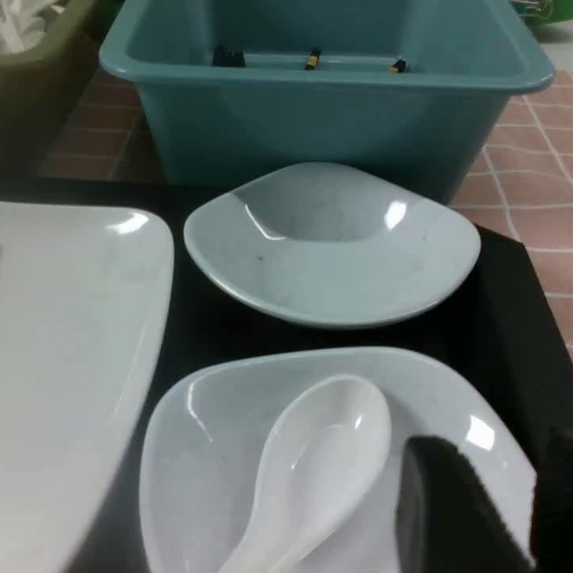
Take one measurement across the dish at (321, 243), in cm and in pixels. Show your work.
True span ≈ 13.3 cm
Opposite edges: (211, 201), (447, 296)
Apparent span = √((447 − 211)² + (296 − 201)²) = 254 px
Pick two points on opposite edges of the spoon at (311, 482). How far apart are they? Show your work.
True span ≈ 4.1 cm
Opposite edges: (259, 464), (362, 500)
Apparent span = √((362 − 259)² + (500 − 464)²) = 109 px
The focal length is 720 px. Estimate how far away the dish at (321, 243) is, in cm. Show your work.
Distance from the camera = focal length × true span ÷ apparent span = 720 × 13.3 ÷ 254 = 37.7 cm
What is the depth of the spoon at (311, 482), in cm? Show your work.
Distance from the camera = focal length × true span ÷ apparent span = 720 × 4.1 ÷ 109 = 27.1 cm
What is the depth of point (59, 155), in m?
0.481
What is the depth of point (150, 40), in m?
0.436
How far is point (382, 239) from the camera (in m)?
0.392
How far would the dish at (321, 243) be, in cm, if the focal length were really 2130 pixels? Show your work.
Distance from the camera = focal length × true span ÷ apparent span = 2130 × 13.3 ÷ 254 = 111.5 cm
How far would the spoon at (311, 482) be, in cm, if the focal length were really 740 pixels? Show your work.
Distance from the camera = focal length × true span ÷ apparent span = 740 × 4.1 ÷ 109 = 27.8 cm
